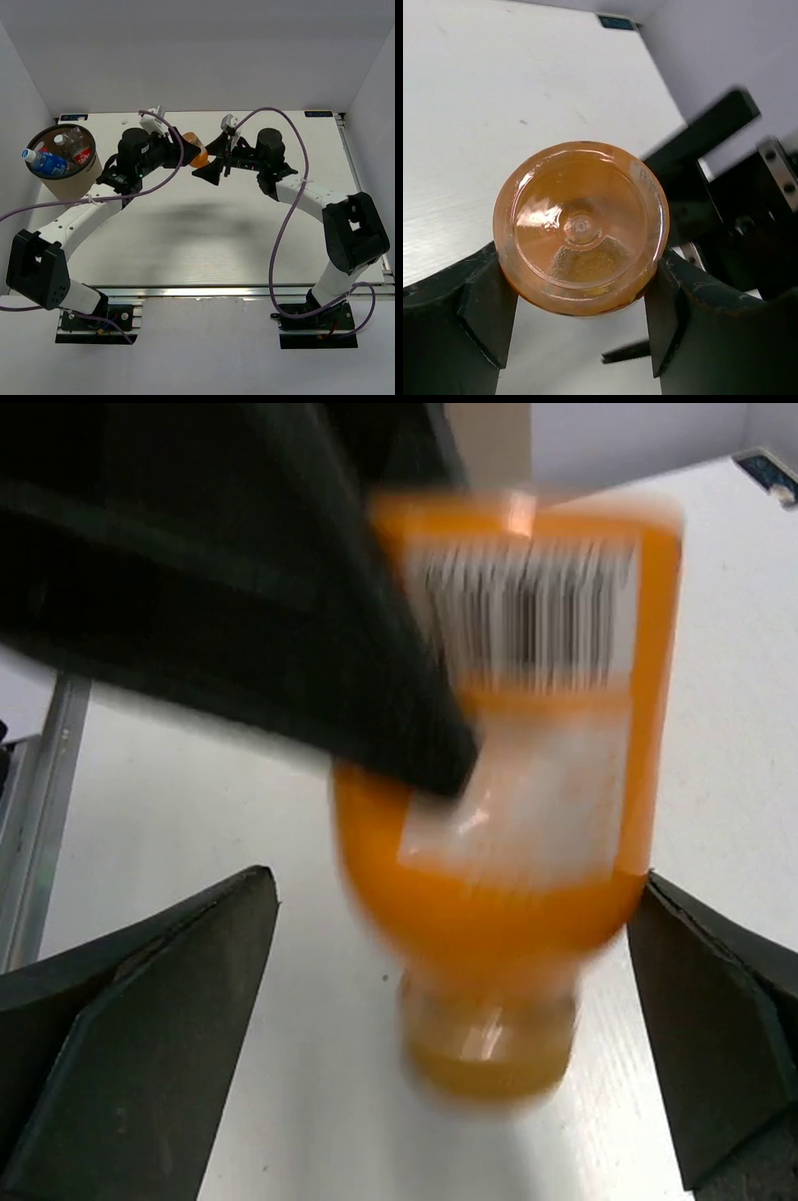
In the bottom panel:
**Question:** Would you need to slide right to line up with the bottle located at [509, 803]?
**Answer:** Yes

